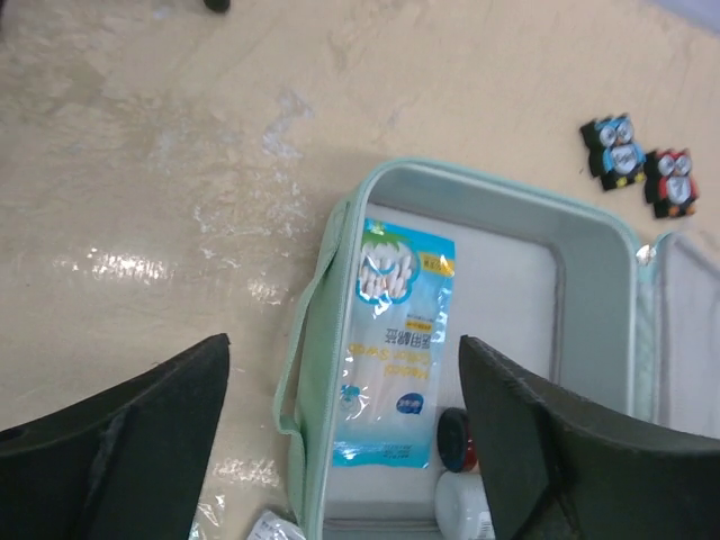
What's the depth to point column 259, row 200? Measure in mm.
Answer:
320 mm.
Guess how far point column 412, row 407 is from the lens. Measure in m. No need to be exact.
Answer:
0.32 m.
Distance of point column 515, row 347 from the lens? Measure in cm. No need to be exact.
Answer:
37 cm.
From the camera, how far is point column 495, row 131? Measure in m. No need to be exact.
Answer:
0.40 m.
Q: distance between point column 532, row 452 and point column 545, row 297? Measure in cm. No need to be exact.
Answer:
32 cm.
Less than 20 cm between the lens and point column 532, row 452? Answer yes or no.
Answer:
Yes.
